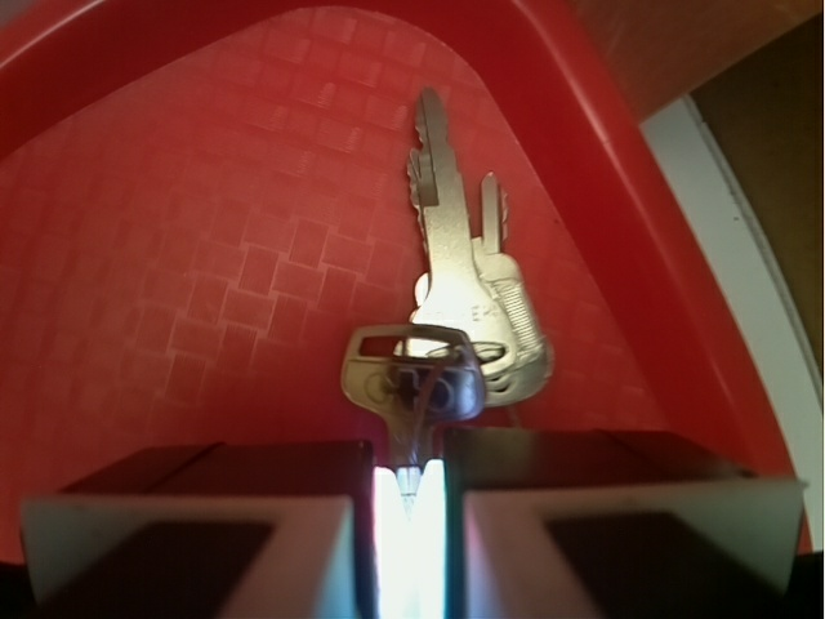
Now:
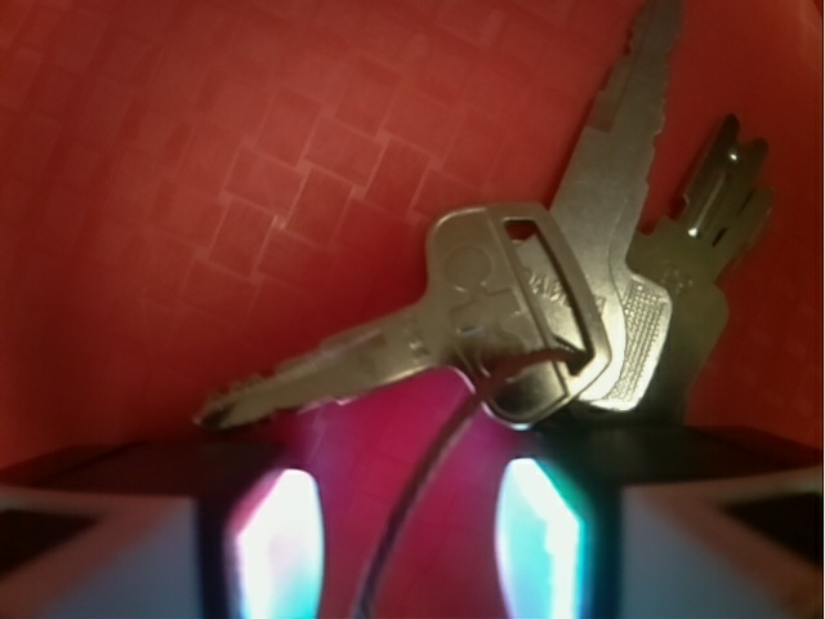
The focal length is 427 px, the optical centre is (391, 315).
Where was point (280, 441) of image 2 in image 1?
on the gripper
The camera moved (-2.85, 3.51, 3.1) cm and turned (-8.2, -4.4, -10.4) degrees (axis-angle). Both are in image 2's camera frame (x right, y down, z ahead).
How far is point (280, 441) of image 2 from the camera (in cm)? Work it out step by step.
Same point in image 1: it moves with the camera, so can't triangulate
Depth ≈ 6.3 cm
